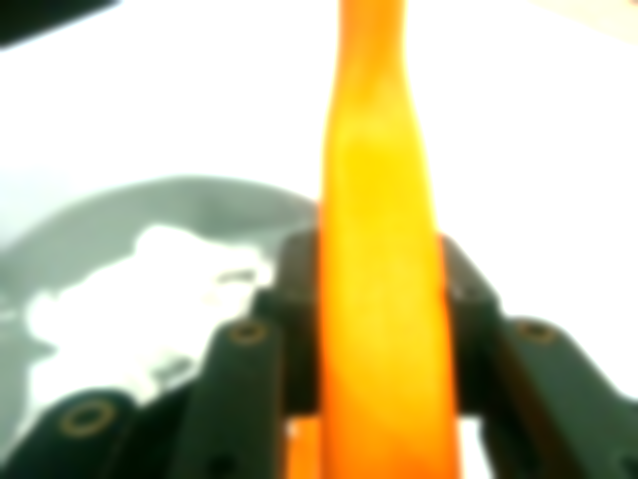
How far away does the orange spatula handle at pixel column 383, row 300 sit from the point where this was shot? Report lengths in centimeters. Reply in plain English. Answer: The estimated depth of the orange spatula handle at pixel column 383, row 300 from the camera is 7.8 cm.
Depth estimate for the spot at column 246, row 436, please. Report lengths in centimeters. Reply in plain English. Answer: Judging by eye, the spot at column 246, row 436 is 5.1 cm from the camera.
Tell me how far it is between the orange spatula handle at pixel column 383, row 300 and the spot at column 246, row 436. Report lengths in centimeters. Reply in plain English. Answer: Measured point to point, the orange spatula handle at pixel column 383, row 300 and the spot at column 246, row 436 are 3.6 cm apart.
